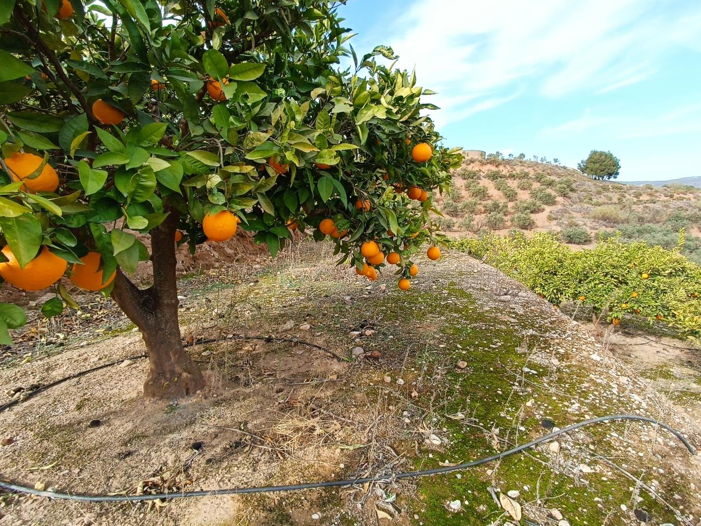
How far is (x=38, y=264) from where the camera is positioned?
2.78ft

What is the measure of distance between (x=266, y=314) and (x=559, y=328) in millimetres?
3103

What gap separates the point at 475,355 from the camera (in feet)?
9.70

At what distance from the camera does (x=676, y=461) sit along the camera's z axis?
1957mm

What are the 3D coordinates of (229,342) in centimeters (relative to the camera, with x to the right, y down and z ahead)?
(-107, 71, 311)

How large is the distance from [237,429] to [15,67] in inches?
75.6

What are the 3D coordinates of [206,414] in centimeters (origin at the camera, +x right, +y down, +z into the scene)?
(-90, 94, 220)

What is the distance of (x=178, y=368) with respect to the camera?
2.26m

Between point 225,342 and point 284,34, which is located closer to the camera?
point 284,34

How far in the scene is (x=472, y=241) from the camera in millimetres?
8817

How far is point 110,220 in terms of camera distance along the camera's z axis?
0.96 meters

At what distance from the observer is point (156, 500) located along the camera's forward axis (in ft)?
5.34

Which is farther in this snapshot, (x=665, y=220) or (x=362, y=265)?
(x=665, y=220)

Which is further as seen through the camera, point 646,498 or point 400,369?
point 400,369

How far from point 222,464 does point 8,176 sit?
1.61 meters

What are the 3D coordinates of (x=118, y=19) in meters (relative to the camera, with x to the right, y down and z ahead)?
(-0.74, -0.78, 1.10)

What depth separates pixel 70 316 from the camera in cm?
395

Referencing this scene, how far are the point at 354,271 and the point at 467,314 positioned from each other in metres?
2.27

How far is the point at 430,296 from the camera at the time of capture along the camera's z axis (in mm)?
4479

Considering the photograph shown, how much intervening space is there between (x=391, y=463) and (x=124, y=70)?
2017mm

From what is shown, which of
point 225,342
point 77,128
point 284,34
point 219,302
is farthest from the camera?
point 219,302

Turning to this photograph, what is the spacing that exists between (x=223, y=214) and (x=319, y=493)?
1386 millimetres

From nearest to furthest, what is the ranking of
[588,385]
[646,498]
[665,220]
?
[646,498] < [588,385] < [665,220]
